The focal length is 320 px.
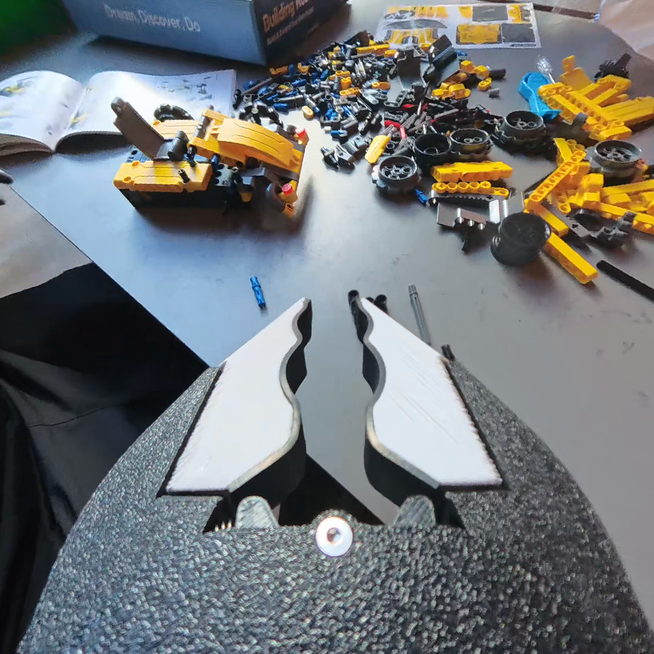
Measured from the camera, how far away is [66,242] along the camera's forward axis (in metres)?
1.31

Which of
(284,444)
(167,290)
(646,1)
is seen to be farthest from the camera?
(646,1)

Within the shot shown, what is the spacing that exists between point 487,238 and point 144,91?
409mm

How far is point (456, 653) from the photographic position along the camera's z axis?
3.8 centimetres

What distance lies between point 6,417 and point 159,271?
175mm

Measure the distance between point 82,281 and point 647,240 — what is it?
0.53 m

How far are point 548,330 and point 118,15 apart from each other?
603 mm

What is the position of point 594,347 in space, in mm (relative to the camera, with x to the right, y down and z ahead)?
(154, 12, 176)

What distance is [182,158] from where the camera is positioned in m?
0.25

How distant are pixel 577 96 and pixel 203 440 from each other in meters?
0.39

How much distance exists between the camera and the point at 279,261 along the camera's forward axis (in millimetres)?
233

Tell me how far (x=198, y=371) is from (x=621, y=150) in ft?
1.38

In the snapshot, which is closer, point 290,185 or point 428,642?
point 428,642

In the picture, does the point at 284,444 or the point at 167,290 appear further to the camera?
the point at 167,290

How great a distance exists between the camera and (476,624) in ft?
0.13

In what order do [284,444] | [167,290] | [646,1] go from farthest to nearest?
[646,1], [167,290], [284,444]

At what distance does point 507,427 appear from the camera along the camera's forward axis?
0.07 meters

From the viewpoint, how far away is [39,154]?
338mm

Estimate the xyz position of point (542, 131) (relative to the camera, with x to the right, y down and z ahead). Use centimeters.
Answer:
(18.0, -16.3, 26.2)

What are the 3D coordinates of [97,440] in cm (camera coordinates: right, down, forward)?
(-19.5, 9.8, 27.3)

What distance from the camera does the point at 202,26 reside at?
14.76 inches

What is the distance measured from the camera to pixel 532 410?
0.16 meters

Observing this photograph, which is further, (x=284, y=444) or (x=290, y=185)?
(x=290, y=185)
